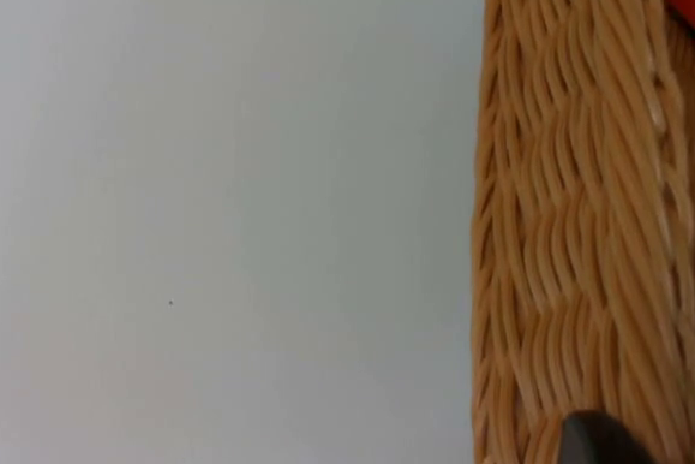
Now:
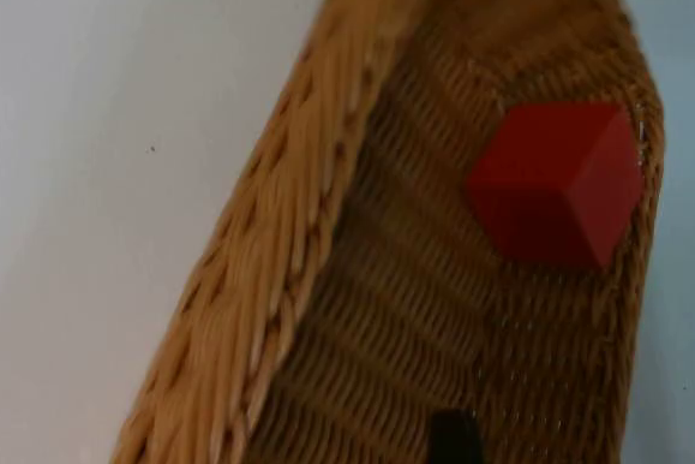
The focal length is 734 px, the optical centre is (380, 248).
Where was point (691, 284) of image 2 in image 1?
out of view
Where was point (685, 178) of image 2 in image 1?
out of view
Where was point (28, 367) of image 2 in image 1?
[395, 440]
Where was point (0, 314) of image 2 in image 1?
[382, 403]
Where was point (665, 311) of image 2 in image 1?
out of view
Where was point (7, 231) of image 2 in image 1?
[389, 351]
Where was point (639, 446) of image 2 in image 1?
out of view
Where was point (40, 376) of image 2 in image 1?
[401, 448]
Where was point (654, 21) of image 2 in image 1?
out of view
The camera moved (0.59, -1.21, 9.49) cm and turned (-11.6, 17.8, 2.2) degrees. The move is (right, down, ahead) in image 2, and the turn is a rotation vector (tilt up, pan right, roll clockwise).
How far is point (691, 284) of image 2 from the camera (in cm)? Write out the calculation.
Match in image 1: out of view, so can't triangulate
Depth ≈ 54.6 cm
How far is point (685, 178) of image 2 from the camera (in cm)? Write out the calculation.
Match in image 1: out of view, so can't triangulate
Depth ≈ 54.5 cm
